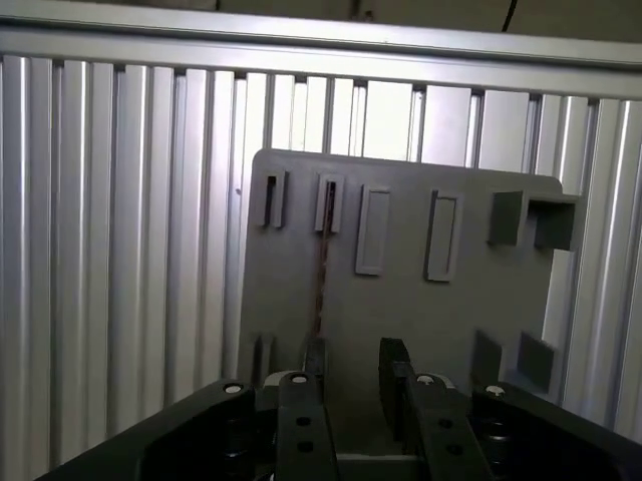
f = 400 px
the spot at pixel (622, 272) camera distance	10.8 inches
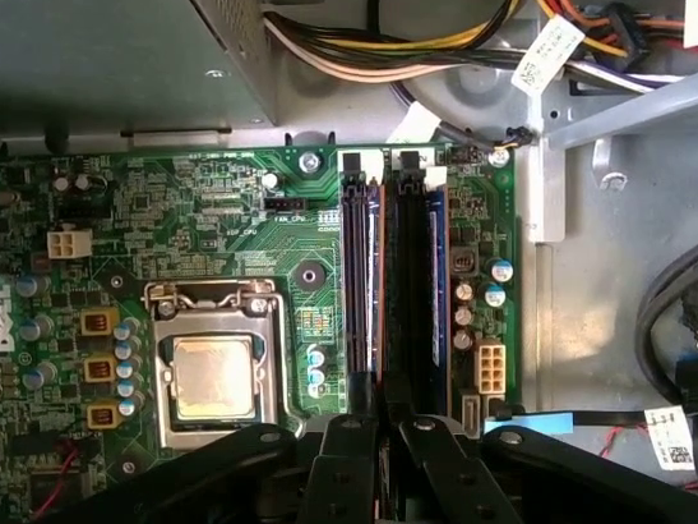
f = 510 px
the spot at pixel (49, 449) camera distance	7.8 inches
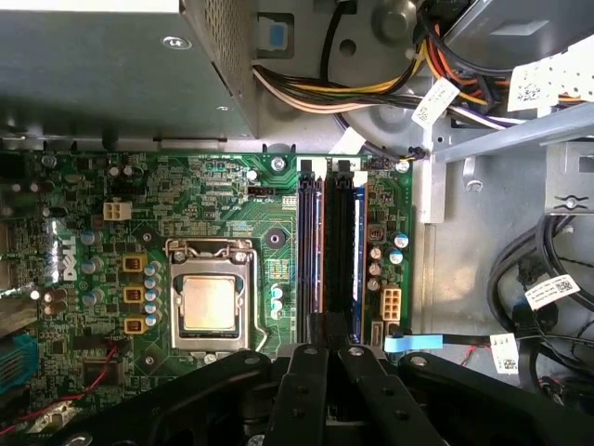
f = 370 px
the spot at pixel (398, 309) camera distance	8.2 inches
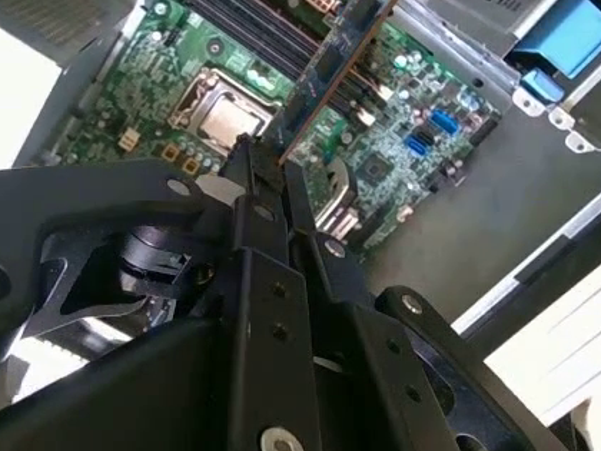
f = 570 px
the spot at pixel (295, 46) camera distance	14.6 inches
